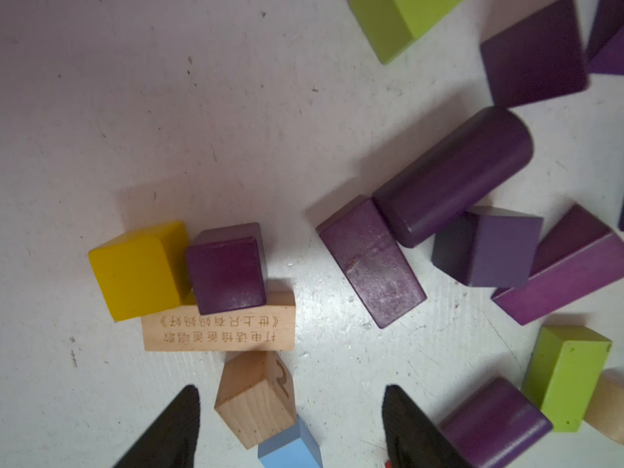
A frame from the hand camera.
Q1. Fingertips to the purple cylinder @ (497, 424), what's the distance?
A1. About 13.5 cm from the purple cylinder @ (497, 424).

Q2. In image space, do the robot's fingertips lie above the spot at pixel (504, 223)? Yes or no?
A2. No.

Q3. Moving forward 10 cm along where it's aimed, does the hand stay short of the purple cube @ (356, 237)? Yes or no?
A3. no

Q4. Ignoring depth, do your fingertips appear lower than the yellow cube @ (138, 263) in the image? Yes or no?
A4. Yes.

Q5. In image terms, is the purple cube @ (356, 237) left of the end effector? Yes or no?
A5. no

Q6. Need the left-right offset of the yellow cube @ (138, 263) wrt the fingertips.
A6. Roughly 6.0 cm left for the yellow cube @ (138, 263).

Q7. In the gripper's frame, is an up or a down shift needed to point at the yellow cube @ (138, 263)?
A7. In the gripper's frame, the vertical direction toward the yellow cube @ (138, 263) is up.

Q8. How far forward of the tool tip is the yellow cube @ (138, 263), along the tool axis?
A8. Close to 3.2 cm.

